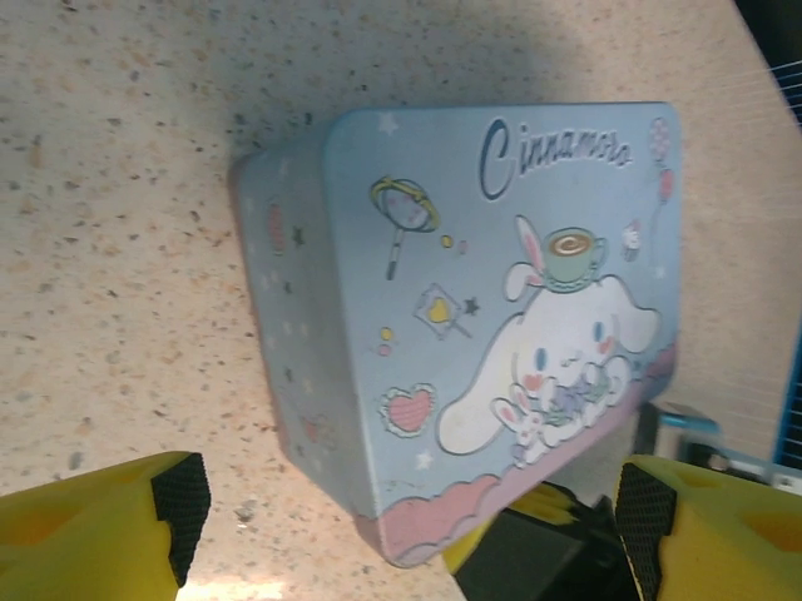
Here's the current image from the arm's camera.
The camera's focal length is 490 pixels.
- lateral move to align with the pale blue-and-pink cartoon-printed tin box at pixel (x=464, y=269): right by 0.016 metres
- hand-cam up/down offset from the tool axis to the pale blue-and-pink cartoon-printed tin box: up by 0.016 metres
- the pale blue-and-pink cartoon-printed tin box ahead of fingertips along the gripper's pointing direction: 0.062 metres
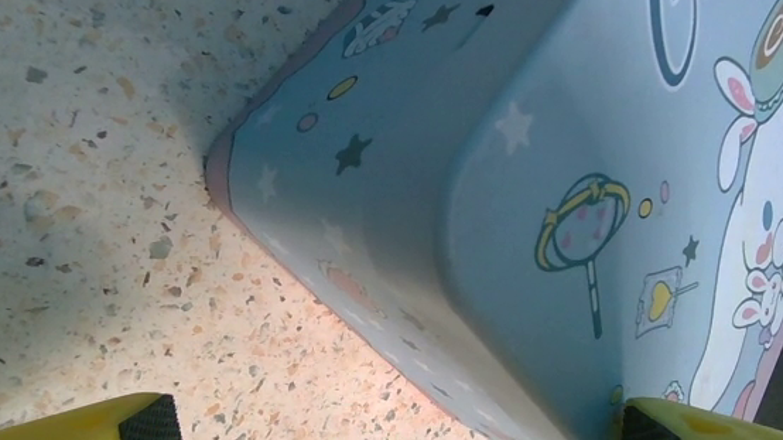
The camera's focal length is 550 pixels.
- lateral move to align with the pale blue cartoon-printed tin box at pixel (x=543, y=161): right by 0.019 metres
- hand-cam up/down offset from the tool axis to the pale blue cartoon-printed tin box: up by 0.047 metres
